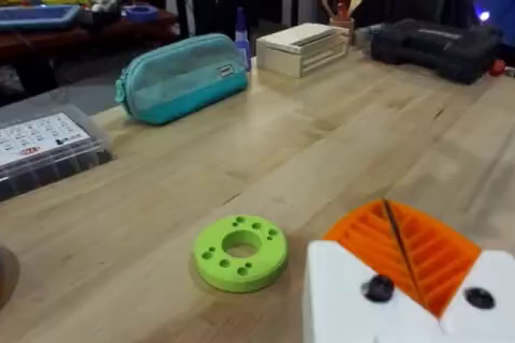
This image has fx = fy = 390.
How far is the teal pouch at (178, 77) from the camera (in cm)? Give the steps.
Real span ≈ 10.3 cm
Opposite edges: (166, 46), (192, 110)
Span in the image = sqrt((192 - 166)^2 + (110 - 46)^2) = 69 px
Depth = focal length * real span / span in the image = 390 * 10.3 / 69 = 58.2 cm
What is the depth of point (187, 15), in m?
2.581
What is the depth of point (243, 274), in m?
0.356
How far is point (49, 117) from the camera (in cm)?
54.3
